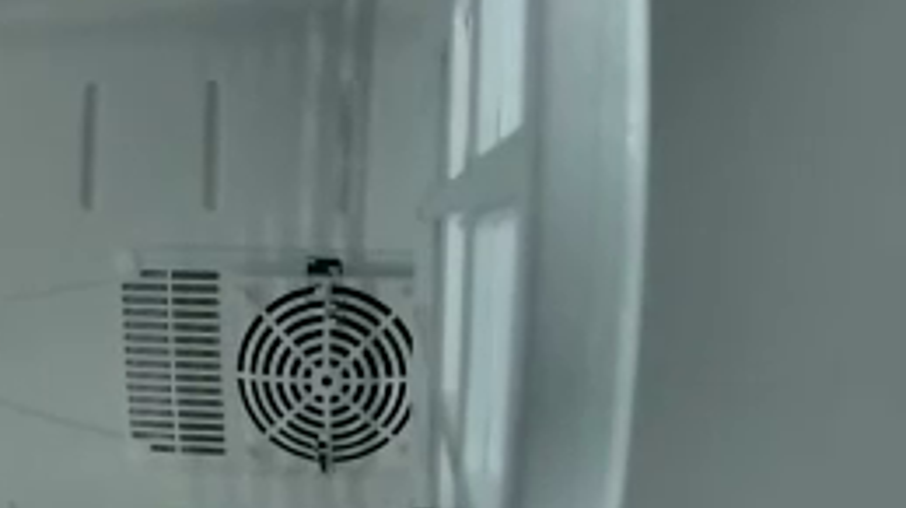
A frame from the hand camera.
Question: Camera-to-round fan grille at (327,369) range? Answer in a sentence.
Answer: From the lens, the round fan grille at (327,369) is about 224 millimetres away.

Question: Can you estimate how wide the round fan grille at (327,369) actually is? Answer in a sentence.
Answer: The breadth of the round fan grille at (327,369) is about 83 millimetres.

